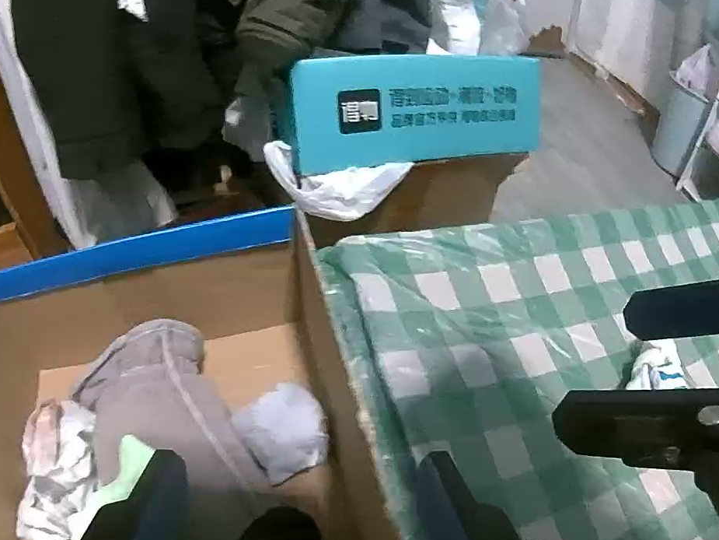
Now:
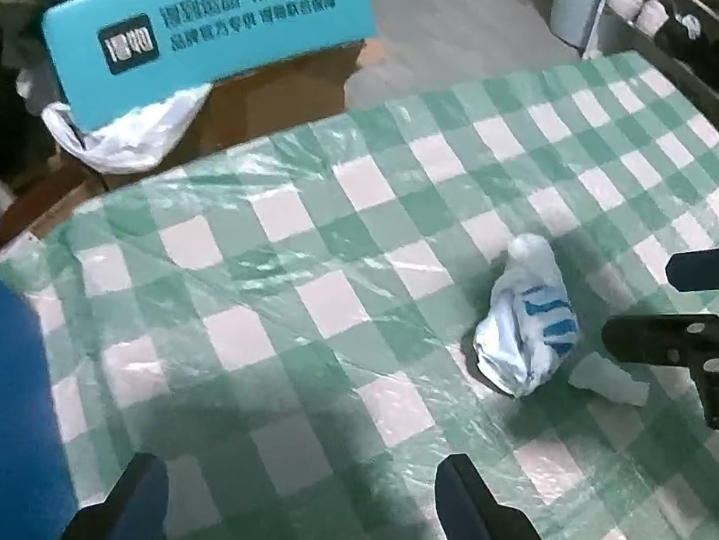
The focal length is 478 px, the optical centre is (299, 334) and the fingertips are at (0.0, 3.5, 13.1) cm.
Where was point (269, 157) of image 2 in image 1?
[492, 239]
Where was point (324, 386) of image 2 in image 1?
[531, 409]
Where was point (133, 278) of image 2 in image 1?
[397, 305]
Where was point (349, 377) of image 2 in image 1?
[545, 406]
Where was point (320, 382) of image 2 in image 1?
[528, 406]
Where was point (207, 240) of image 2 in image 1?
[449, 290]
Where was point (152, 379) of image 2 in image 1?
[419, 382]
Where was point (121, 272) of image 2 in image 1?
[388, 298]
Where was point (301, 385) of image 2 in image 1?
[517, 406]
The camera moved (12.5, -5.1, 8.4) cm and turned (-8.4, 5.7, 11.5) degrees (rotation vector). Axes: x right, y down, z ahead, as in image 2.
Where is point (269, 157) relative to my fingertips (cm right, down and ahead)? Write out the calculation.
In image 1: (492, 239)
Lens distortion: too large to triangulate
Depth by eye ≈ 29.7 cm
Right of the camera ≈ -2.0 cm
Down from the camera ≈ -11.6 cm
From the fingertips = (right, down, depth) - fingertips = (-2.0, -11.6, 29.7) - (0.0, 3.5, 13.1) = (-2.0, -15.1, 16.6) cm
Between the fingers? no
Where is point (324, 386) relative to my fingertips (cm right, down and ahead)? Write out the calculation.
In image 1: (531, 409)
Lens distortion: too large to triangulate
Depth by eye ≈ 24.7 cm
Right of the camera = (x - centre x) × depth / focal length = (324 - 299) × 24.7 / 478 = 1.3 cm
Down from the camera = (y - centre y) × depth / focal length = (386 - 334) × 24.7 / 478 = 2.7 cm
From the fingertips = (right, down, depth) - fingertips = (1.3, 2.7, 24.7) - (0.0, 3.5, 13.1) = (1.3, -0.8, 11.6) cm
Between the fingers? no
